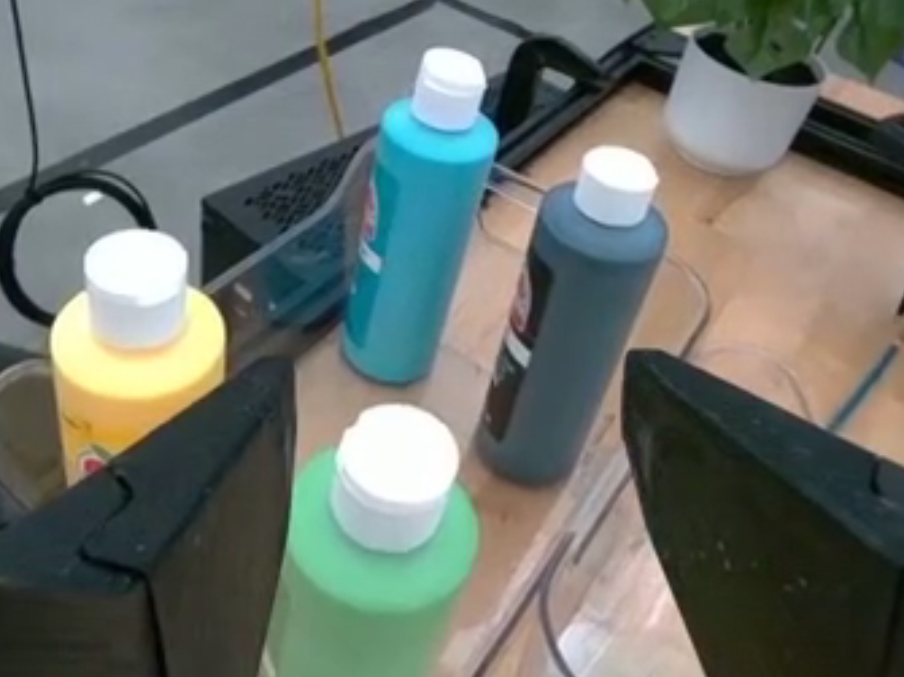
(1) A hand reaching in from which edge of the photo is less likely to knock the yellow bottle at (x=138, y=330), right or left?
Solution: right
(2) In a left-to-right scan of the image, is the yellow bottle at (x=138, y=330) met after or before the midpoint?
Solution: before
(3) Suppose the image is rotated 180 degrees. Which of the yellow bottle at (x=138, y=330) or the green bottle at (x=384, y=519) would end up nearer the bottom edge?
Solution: the yellow bottle
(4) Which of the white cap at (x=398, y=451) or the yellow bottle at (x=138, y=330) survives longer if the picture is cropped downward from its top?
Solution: the white cap
